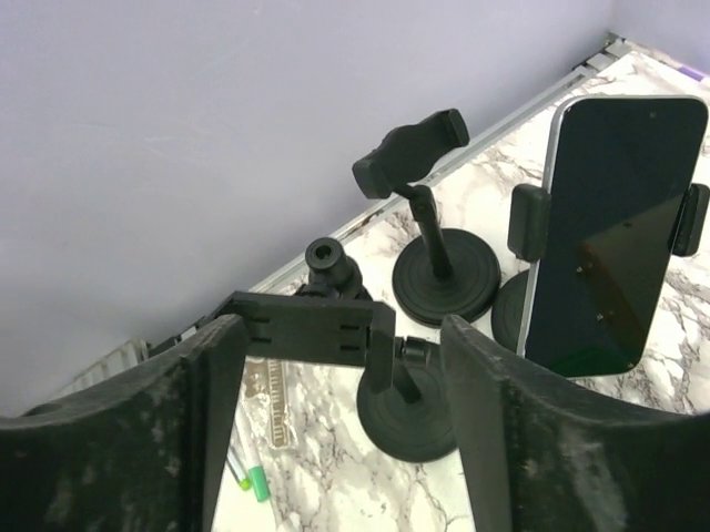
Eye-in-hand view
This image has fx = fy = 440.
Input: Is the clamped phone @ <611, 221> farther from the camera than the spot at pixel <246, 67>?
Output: No.
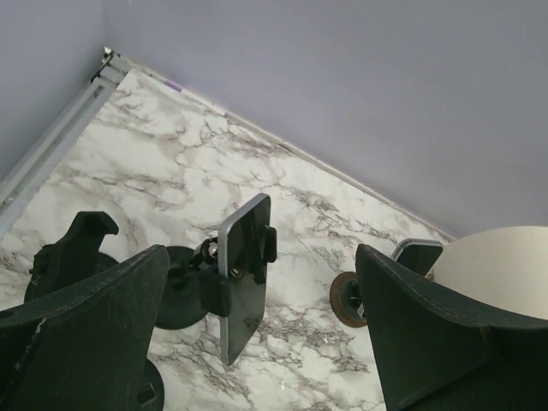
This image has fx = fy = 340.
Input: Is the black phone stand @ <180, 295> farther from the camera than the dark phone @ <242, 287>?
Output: Yes.
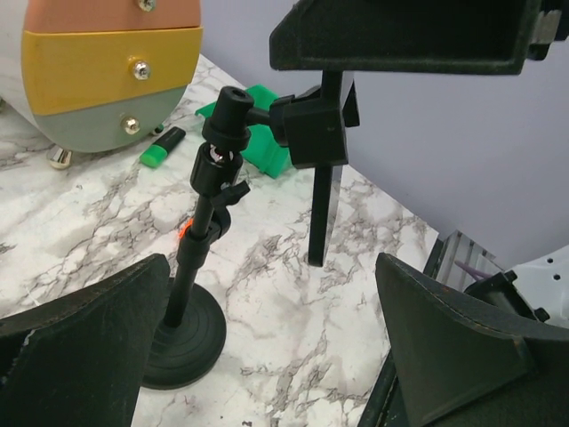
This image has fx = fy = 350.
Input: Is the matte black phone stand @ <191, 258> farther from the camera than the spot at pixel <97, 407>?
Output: Yes.
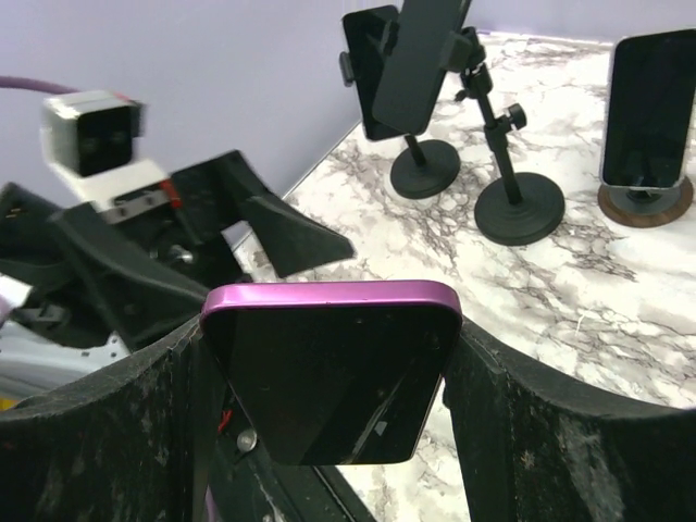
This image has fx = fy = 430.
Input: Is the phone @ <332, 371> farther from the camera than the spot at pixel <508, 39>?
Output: No.
